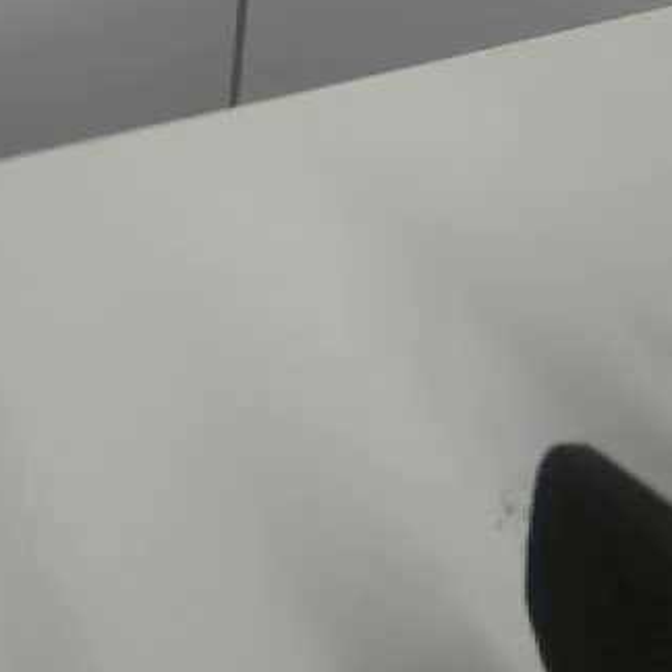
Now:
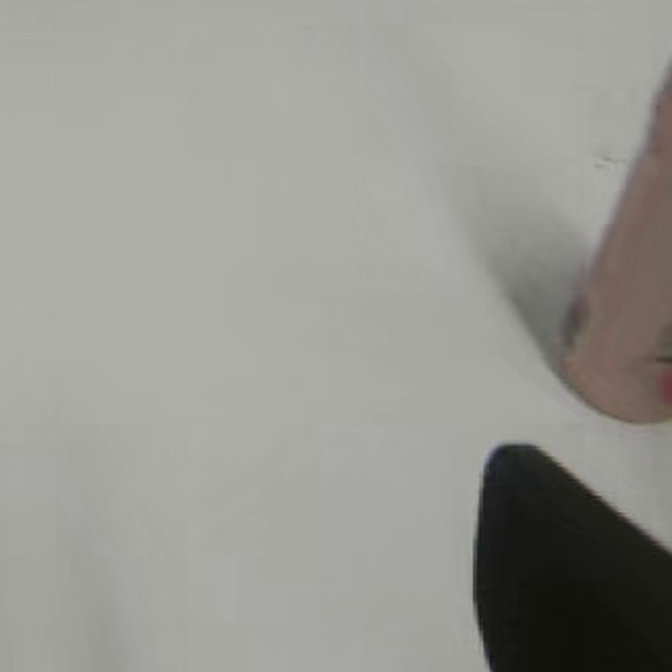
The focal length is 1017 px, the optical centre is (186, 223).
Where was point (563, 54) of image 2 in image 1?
[304, 434]
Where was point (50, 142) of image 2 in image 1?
out of view
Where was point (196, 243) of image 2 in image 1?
out of view
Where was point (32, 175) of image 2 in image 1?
out of view
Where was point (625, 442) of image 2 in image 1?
out of view
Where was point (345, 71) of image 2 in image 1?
[9, 552]
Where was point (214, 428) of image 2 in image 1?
out of view
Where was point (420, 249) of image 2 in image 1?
out of view
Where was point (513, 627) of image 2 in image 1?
on the gripper
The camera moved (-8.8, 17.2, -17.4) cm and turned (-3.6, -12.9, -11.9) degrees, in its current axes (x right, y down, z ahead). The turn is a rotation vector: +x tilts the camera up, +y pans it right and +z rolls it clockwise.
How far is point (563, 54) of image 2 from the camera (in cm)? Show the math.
In image 1: (304, 434)
Lens distortion: small
With the camera's turn undone = (304, 434) rotated by (3.6, 12.9, 11.9) degrees = (500, 422)
Shift in y = 422 - 54 = 368 px
Pixels from centre = 422 - 223 = 199 px
Depth = (focal length * move down - pixels from centre * move ahead) / shift = (1017 * 17.2 - 199 * (-17.4)) / 368 = (17492.4 - (-3462.6)) / 368 = 20955 / 368 = 56.9 cm
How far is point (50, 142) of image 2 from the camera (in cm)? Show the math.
In image 1: out of view, so can't triangulate
Depth by eye ≈ 51.2 cm
